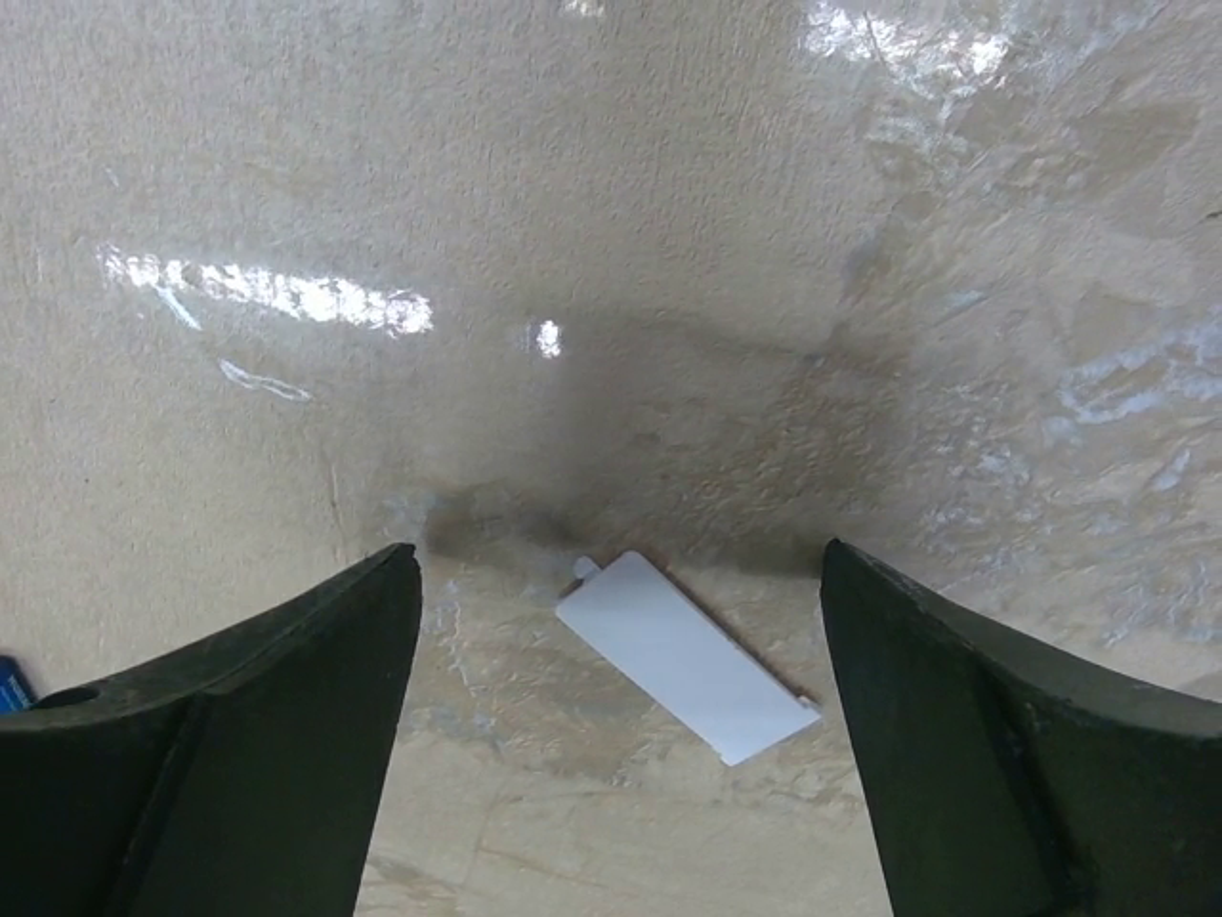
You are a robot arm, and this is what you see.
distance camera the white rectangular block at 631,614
Measured from the camera, the white rectangular block at 631,614 is 16.0 centimeters away.
